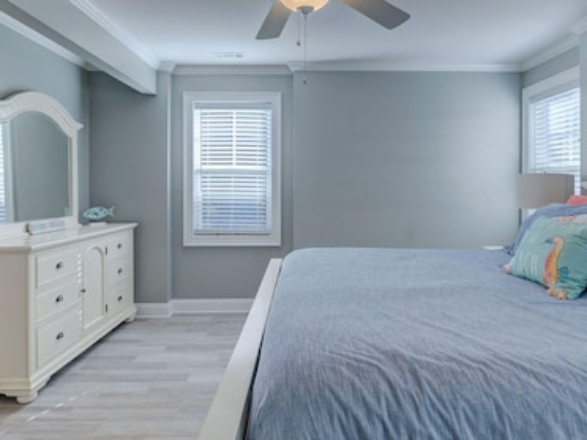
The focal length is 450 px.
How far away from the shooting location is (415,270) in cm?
220

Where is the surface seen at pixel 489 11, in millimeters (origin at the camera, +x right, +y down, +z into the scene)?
(1339, -1421, 2945)

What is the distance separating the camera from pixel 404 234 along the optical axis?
4.47 m

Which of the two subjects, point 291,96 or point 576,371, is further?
point 291,96

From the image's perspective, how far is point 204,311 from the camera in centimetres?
468

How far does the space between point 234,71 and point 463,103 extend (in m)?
2.29

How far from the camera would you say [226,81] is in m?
4.52

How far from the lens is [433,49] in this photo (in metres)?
3.83

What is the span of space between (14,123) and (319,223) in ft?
8.68

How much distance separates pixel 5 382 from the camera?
2.79 m

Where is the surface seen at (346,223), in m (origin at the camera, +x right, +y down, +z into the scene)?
(0.53, 0.02, 4.48)

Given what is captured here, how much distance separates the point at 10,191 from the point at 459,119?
12.6 feet

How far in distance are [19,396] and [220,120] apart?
283 centimetres

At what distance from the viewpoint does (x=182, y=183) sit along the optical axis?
462 cm

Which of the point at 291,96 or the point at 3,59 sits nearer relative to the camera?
the point at 3,59

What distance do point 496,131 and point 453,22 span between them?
1540 mm

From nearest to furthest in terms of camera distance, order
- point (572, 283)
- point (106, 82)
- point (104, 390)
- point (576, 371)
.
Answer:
point (576, 371) → point (572, 283) → point (104, 390) → point (106, 82)

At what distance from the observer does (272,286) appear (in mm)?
2317

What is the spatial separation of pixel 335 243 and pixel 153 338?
6.02ft

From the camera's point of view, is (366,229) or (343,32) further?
(366,229)

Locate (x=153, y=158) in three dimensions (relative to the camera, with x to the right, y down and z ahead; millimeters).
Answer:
(-1356, -613, 4447)

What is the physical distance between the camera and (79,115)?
13.9ft

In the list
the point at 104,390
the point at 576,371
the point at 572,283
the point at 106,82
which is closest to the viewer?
the point at 576,371
